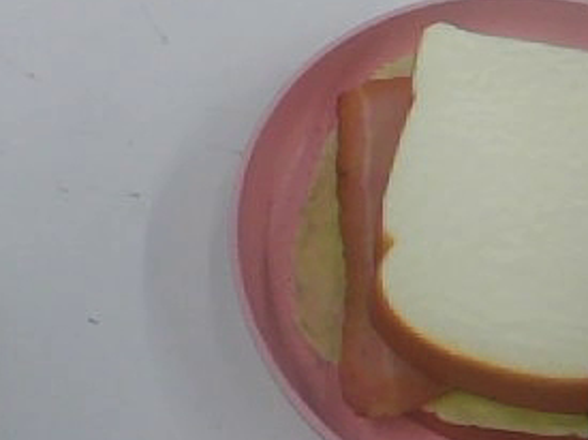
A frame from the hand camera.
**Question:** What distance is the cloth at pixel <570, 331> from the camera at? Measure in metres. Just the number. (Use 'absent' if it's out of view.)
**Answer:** absent

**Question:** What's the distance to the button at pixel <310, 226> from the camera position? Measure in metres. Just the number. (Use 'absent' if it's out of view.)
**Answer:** absent

